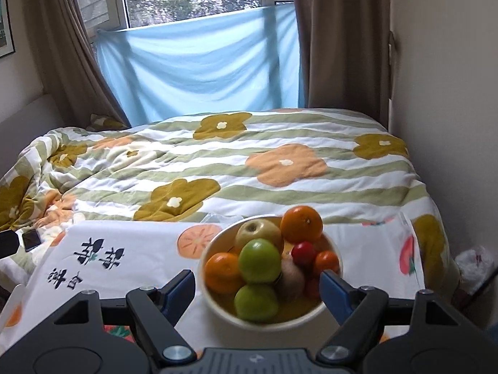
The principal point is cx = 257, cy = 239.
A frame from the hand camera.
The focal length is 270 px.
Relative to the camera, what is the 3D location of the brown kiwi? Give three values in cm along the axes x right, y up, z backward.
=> [4.7, -8.5, -32.7]
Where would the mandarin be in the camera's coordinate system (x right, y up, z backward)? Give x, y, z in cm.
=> [-4.2, -7.9, -34.3]
